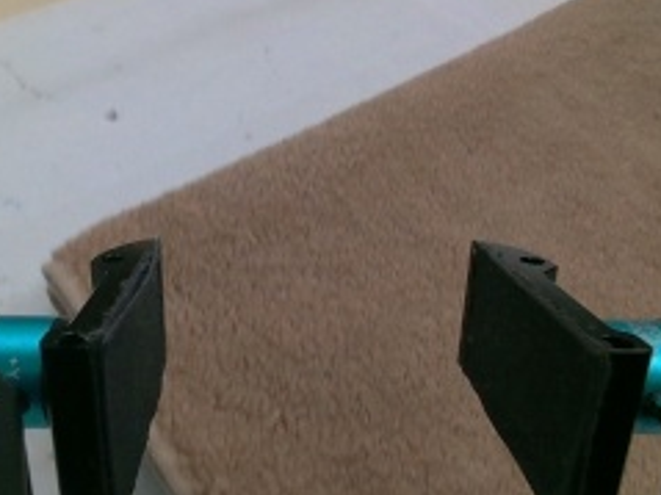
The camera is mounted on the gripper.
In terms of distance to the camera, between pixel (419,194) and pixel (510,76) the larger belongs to pixel (510,76).
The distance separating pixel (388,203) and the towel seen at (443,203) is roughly 20 mm.
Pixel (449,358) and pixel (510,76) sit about 143 mm from each other.
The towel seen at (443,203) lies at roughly 214 mm from the camera.
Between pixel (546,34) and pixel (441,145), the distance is 99 mm.
